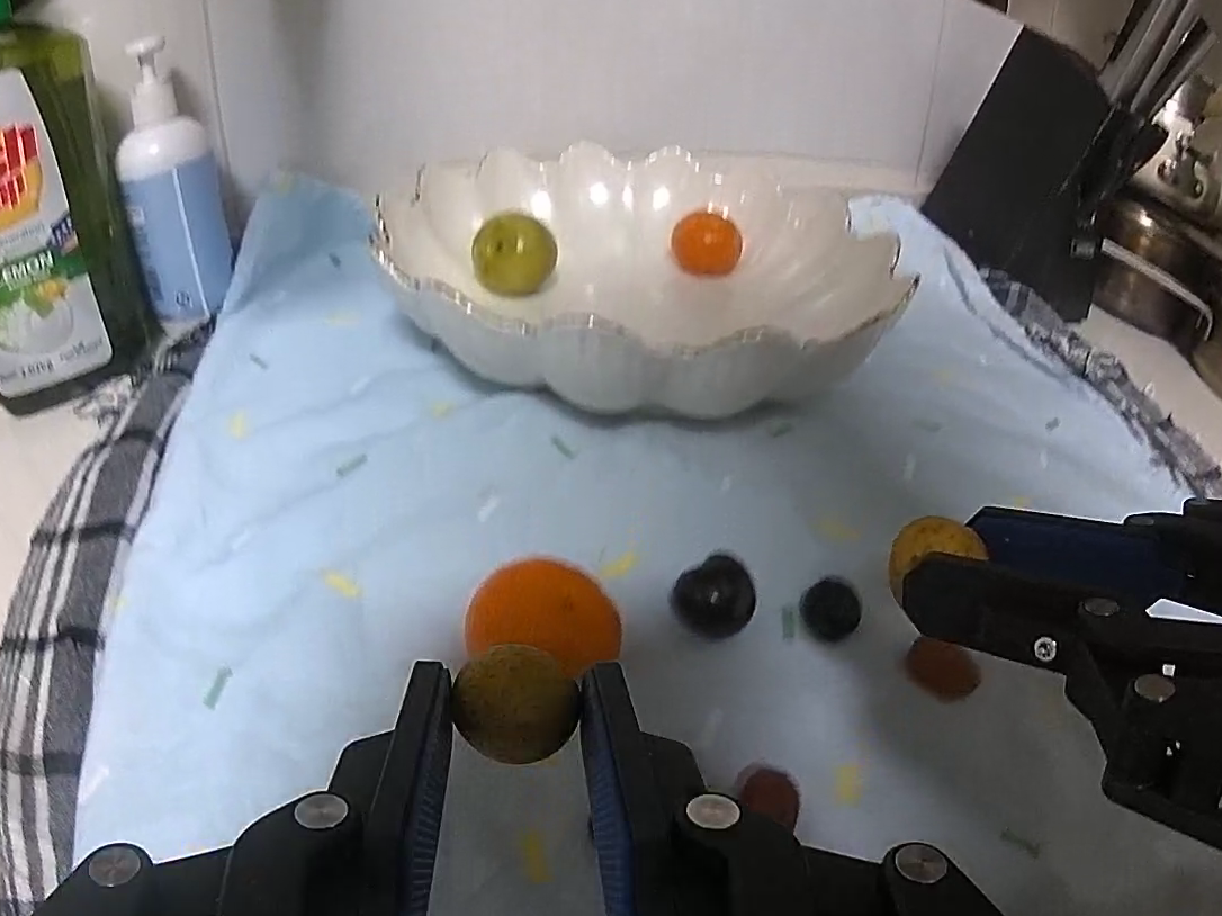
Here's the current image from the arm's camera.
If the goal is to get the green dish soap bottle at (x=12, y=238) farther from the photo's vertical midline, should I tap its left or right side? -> right
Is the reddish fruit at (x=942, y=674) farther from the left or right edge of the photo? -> left
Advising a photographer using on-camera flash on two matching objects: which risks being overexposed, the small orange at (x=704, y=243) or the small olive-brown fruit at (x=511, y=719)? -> the small olive-brown fruit
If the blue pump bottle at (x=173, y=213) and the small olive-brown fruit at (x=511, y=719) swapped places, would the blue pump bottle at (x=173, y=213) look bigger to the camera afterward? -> yes
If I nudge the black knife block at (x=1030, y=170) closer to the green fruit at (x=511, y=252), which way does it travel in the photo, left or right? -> left
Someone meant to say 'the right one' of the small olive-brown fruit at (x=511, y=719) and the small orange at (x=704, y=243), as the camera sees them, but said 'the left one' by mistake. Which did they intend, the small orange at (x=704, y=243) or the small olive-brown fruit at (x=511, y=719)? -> the small orange
